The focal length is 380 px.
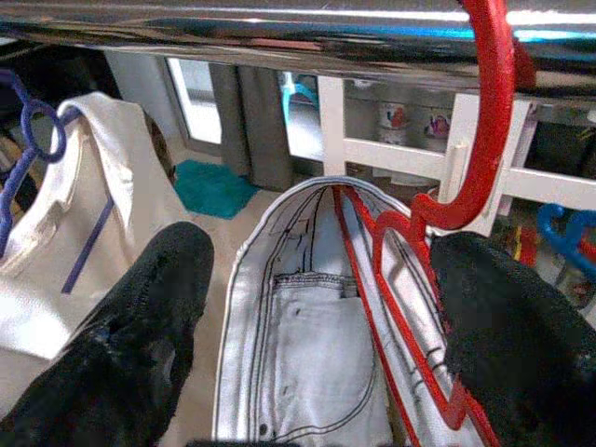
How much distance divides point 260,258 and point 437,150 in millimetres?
800

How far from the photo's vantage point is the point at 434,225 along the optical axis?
0.312 feet

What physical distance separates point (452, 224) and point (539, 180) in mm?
766

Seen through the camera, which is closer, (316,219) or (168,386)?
(168,386)

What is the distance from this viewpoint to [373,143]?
2.833ft

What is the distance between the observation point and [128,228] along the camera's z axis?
0.346 metres

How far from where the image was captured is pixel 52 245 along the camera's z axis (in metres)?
0.287

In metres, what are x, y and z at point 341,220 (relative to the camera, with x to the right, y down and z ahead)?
(0.027, 0.001, 0.241)

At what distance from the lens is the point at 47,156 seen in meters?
0.270

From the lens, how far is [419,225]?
109mm

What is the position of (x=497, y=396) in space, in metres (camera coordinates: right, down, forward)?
(0.039, 0.035, 0.074)

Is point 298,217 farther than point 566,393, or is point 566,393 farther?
point 298,217

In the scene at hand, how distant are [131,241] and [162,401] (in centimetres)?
27.5

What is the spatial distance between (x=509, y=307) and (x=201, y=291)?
0.216 ft

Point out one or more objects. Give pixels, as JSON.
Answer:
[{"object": "red hanger", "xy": [484, 120]}]

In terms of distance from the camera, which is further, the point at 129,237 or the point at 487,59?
the point at 129,237

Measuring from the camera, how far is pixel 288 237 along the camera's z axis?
25.0 centimetres

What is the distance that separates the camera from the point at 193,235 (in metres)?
0.096
